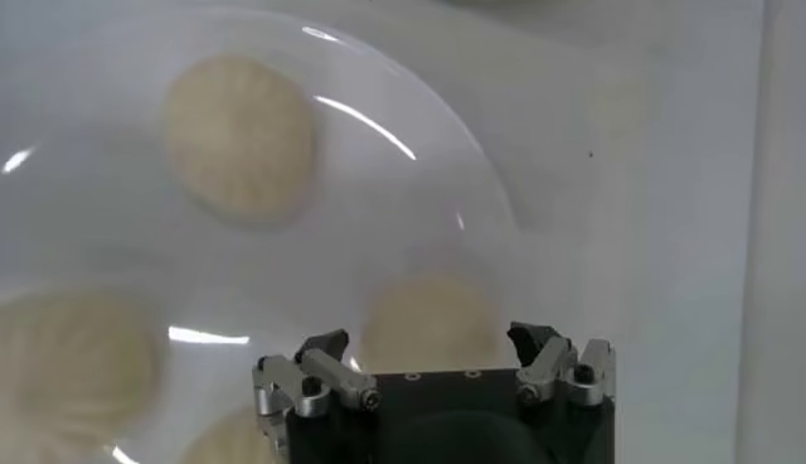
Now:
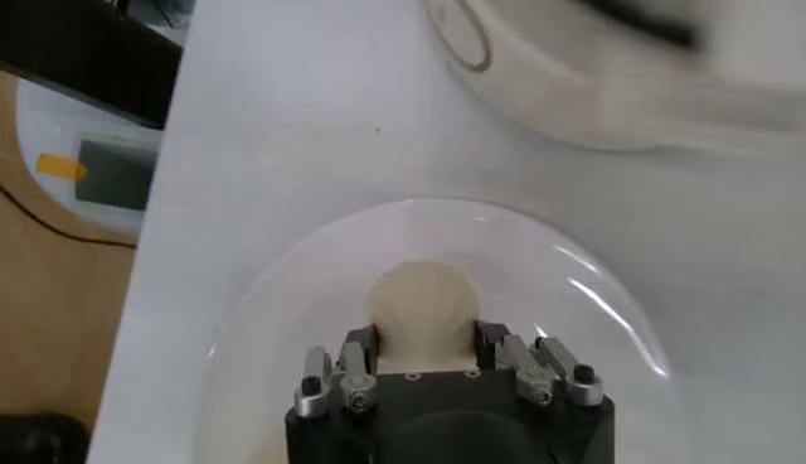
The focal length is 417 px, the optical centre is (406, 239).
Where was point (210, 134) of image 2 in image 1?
out of view
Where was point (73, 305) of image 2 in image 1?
out of view
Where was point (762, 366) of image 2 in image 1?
[601, 227]
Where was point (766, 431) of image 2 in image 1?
[602, 287]
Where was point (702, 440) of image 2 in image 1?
[548, 297]
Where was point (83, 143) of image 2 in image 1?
out of view
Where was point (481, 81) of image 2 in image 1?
out of view
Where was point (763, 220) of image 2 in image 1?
[604, 91]
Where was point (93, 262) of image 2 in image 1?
out of view
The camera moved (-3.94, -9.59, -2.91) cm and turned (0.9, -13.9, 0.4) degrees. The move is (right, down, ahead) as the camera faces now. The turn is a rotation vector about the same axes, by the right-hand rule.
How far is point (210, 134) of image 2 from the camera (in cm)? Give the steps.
In image 1: out of view, so can't triangulate
Depth ≈ 30.4 cm
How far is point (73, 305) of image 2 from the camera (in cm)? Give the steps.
In image 1: out of view, so can't triangulate
Depth ≈ 98.9 cm
